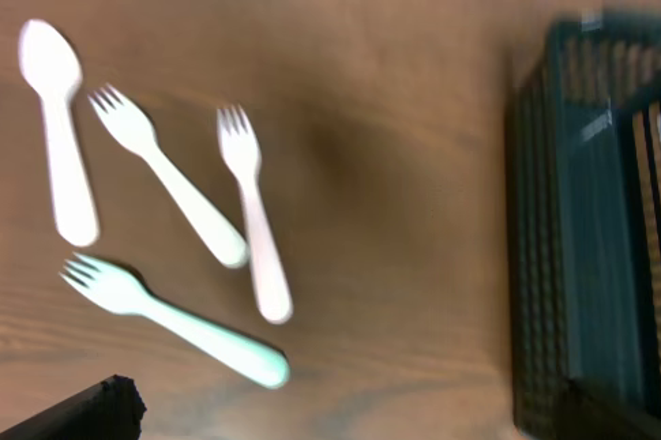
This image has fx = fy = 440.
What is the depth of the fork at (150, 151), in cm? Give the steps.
Real span ≈ 16.3 cm
Endpoints: (98, 90), (244, 261)
Apparent span = √((244 − 98)² + (261 − 90)²) = 225 px
Depth = focal length × real span ÷ apparent span = 440 × 16.3 ÷ 225 = 31.9 cm
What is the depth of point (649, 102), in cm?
33.9
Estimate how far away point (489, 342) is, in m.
0.315
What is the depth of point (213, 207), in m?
0.306
